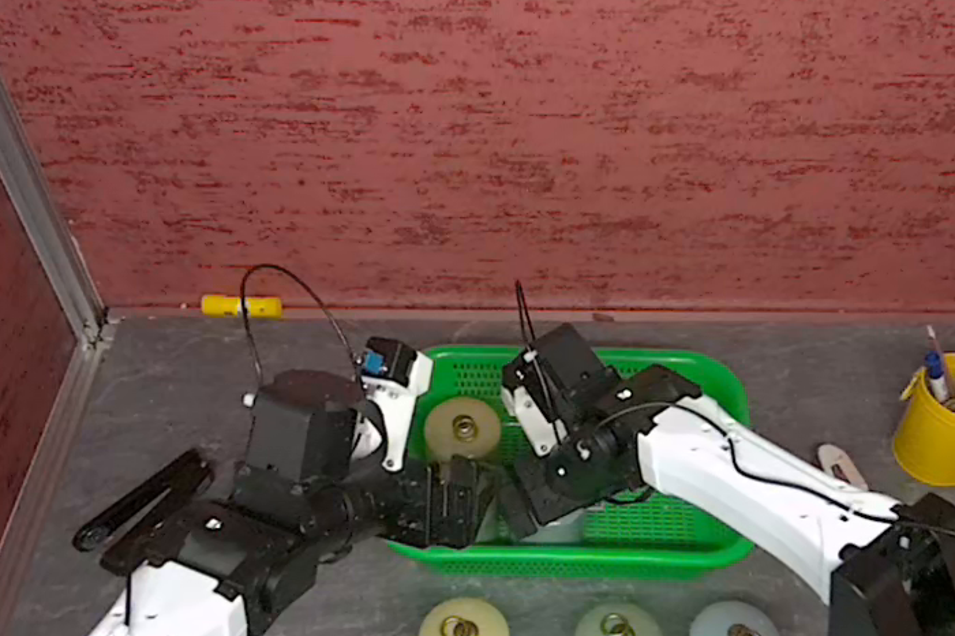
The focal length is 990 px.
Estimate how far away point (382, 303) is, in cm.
126.2
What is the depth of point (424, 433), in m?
1.01
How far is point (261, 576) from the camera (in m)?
0.56
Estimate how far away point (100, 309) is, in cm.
126.4
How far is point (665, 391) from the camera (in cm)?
71.4
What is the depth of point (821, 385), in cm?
117.8
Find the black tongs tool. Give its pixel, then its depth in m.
(145, 507), 1.026 m
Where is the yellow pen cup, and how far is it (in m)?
(942, 446), 1.038 m
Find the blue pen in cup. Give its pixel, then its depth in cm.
(935, 367), 102.9 cm
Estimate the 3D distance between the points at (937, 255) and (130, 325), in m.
1.00
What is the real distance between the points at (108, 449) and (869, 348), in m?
0.91
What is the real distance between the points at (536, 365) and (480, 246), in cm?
44.2
